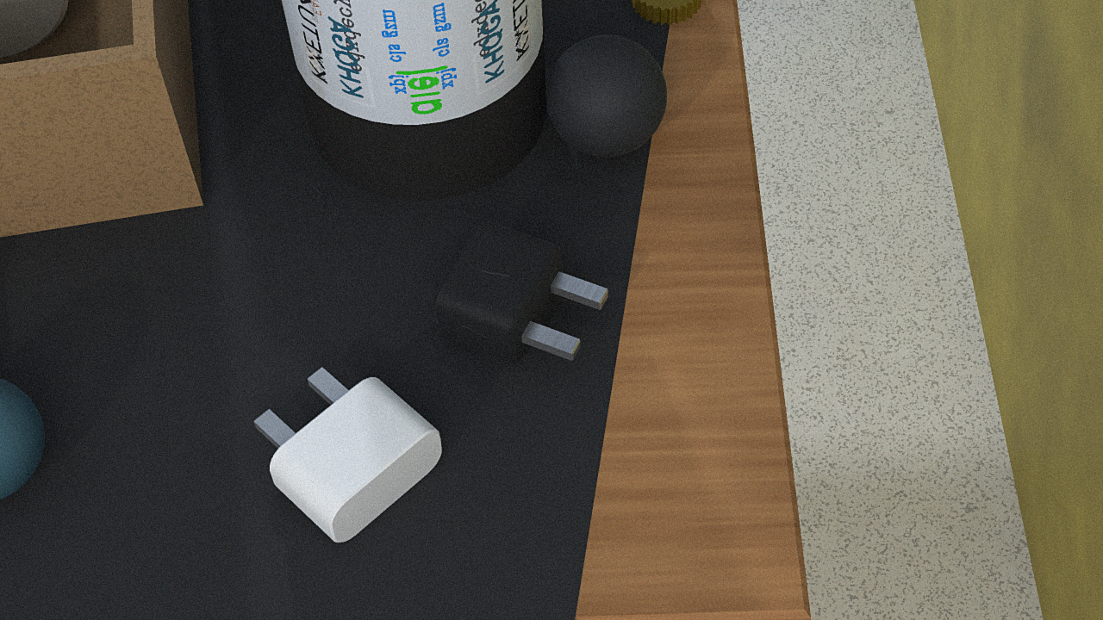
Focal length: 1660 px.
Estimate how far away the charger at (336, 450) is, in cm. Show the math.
Real size ≈ 4.6 cm
Edge pixels: (285, 494), (399, 397)
Size in pixels = sqrt((399 - 285)^2 + (494 - 397)^2) = 150 px
Depth = focal length * real size / size in pixels = 1660 * 4.6 / 150 = 50.9 cm
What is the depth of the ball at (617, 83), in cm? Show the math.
Real size ≈ 4.2 cm
Edge pixels: (563, 138), (649, 52)
Size in pixels = sqrt((649 - 563)^2 + (138 - 52)^2) = 122 px
Depth = focal length * real size / size in pixels = 1660 * 4.2 / 122 = 57.1 cm
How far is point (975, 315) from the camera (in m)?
1.388
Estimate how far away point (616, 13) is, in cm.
64.1
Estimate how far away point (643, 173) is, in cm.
59.3
